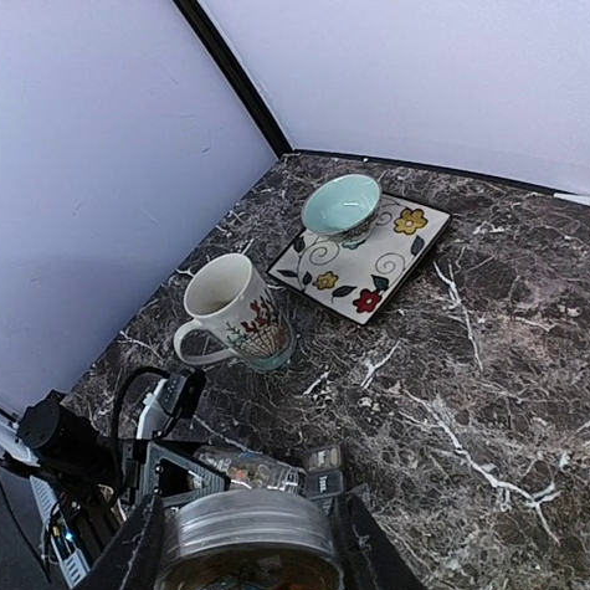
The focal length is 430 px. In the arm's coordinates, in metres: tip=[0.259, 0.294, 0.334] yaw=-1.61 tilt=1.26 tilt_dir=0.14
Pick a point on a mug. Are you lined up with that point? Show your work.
Mug: pixel (247, 326)
Going straight down, the gripper lands at: (249, 514)
Offset right in the image ≈ -0.128 m
Offset up in the image ≈ 0.281 m
Image right, in the arm's axes = (cos(yaw), sin(yaw)) = (cos(-1.61), sin(-1.61)) = (-0.039, -0.999)
Image up, in the arm's axes = (-sin(yaw), cos(yaw)) = (0.999, -0.039)
Move = offset right × image right + offset up × image up = -0.128 × (-0.039, -0.999) + 0.281 × (0.999, -0.039) = (0.286, 0.117) m
Goal = tip + move = (0.259, 0.294) + (0.286, 0.117) = (0.545, 0.411) m
Distance to move = √(0.286² + 0.117²) = 0.309 m
Lined up (within 0.02 m)? 0.309 ≥ 0.02, so no
